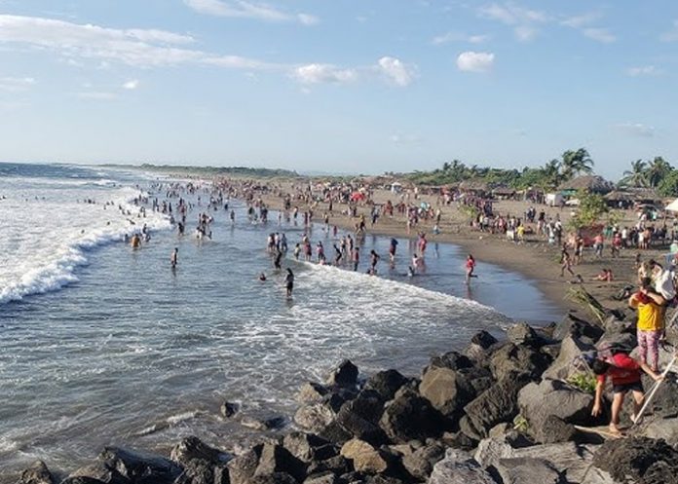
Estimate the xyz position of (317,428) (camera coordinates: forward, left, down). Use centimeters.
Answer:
(1301, 42, 355)

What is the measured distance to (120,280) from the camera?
28766 millimetres

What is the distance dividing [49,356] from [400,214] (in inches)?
1839

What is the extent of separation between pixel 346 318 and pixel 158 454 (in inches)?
442

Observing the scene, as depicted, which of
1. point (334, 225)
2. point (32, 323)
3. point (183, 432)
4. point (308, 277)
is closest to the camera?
point (183, 432)

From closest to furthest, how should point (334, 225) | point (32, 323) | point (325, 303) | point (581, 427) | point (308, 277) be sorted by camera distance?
point (581, 427) → point (32, 323) → point (325, 303) → point (308, 277) → point (334, 225)

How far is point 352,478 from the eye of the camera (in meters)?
9.59

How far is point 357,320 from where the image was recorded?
73.2ft

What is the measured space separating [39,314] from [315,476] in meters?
15.4

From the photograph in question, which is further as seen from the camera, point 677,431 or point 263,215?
point 263,215

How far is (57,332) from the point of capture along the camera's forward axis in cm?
1972

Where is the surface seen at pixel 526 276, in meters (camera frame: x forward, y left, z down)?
(31.55, -8.62, 1.57)

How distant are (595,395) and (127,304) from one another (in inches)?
697

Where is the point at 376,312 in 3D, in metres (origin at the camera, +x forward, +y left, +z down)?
(23.61, -1.29, 2.41)

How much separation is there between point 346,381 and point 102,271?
1939 centimetres

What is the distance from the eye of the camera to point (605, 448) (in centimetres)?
805

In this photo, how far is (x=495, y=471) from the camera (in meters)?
8.33

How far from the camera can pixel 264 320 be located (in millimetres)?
22125

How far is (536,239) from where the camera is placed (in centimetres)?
4316

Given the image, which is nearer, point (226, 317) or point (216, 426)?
point (216, 426)

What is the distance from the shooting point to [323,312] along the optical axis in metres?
23.7

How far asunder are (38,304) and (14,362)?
7.28 metres
